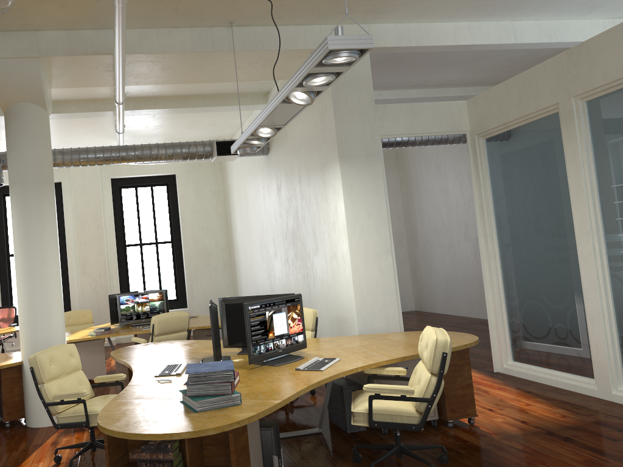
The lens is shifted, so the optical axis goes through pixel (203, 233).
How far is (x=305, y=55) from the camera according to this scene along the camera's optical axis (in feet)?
22.2

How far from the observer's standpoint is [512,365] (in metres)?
6.43

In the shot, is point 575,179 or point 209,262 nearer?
point 575,179

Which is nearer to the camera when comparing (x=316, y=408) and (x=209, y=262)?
(x=316, y=408)

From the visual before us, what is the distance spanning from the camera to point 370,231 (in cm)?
650

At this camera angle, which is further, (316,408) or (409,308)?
(409,308)

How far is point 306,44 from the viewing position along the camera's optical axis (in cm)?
656

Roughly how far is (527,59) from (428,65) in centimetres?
166

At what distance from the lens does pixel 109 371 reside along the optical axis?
912 cm

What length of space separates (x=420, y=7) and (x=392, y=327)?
3811mm

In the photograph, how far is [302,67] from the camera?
3.76 m

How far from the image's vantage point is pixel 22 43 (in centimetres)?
604

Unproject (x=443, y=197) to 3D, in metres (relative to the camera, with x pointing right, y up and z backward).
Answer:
(5.47, 0.81, -12.32)

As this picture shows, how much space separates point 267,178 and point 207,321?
109 inches

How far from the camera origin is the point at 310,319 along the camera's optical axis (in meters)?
6.45

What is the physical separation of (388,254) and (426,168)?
729 cm

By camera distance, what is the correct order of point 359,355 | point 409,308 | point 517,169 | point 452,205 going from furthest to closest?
point 409,308
point 452,205
point 517,169
point 359,355

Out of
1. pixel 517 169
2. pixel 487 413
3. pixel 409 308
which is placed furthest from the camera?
pixel 409 308

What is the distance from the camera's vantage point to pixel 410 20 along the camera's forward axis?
6.74m

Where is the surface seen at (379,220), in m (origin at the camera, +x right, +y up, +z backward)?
(2.13, 0.16, -6.53)

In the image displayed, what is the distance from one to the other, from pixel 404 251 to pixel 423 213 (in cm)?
127

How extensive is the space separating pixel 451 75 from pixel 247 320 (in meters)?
6.84

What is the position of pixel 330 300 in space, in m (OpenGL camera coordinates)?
(1.68, -0.89, -7.15)
